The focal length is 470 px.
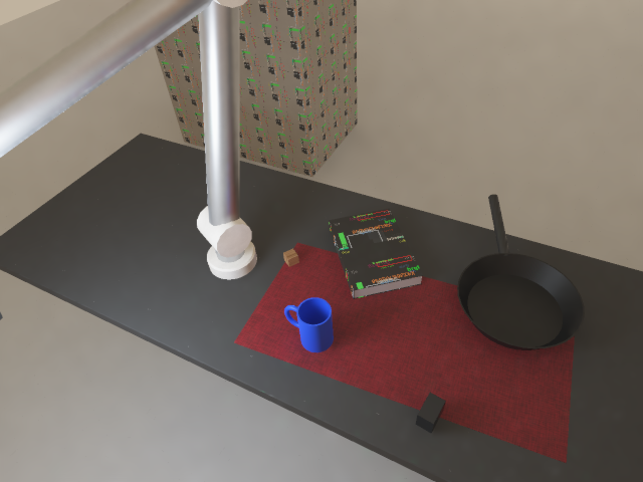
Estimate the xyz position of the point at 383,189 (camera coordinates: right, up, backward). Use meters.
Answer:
(0.302, 0.253, -2.277)

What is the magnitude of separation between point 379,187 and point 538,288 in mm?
1356

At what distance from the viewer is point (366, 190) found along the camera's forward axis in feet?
7.478

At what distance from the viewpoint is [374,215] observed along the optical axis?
1150 millimetres

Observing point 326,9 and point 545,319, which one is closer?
point 545,319

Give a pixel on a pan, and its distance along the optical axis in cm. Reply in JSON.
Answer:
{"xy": [518, 296], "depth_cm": 98.4}

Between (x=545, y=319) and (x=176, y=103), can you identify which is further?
(x=176, y=103)

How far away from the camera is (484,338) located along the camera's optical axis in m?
0.922

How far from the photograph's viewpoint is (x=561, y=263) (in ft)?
3.433

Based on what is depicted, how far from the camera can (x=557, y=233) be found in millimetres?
2000

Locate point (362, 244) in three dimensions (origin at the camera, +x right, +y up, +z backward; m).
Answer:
(0.094, -0.008, -1.082)

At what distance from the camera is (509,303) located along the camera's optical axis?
0.973 m

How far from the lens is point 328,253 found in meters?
1.110

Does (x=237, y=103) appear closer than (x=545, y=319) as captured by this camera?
Yes

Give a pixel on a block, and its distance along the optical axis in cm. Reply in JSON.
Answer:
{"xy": [430, 412], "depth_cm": 78.5}

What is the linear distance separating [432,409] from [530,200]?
5.402 feet

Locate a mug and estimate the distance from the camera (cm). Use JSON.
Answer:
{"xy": [313, 314], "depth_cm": 93.7}

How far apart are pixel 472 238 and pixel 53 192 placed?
219.2 centimetres

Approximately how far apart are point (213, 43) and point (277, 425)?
3.808 ft

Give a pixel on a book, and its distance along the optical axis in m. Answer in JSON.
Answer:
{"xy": [374, 253], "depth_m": 1.060}

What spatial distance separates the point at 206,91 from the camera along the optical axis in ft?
2.676
